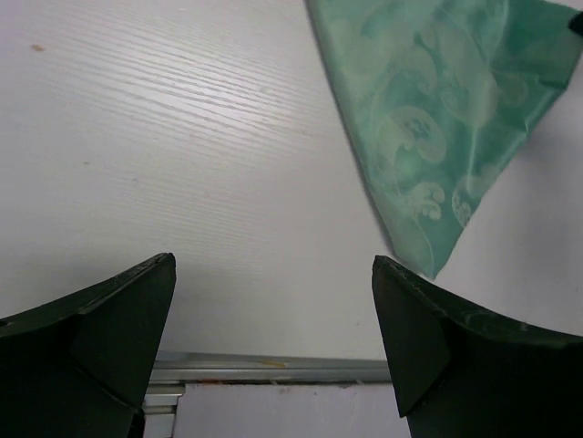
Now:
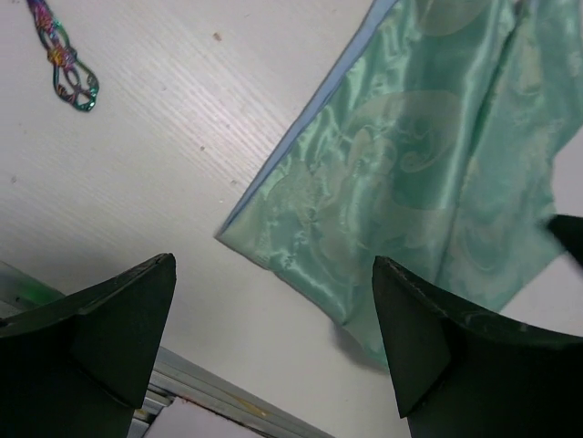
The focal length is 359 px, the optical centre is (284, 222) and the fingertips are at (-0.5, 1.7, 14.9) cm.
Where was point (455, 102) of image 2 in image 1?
out of view
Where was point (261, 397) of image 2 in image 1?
[280, 354]
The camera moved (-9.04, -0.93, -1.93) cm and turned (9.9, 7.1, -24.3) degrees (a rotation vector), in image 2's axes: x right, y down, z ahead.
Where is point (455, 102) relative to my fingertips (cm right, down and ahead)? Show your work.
Match in image 1: out of view, so can't triangulate
Depth: about 29.6 cm
Right of the camera: about 14.3 cm
Down from the camera: about -10.0 cm
From the fingertips = (right, down, depth) - fingertips = (14.3, -10.0, 29.6) - (-0.5, 1.7, 14.9) = (14.8, -11.7, 14.7) cm
Between the fingers? no
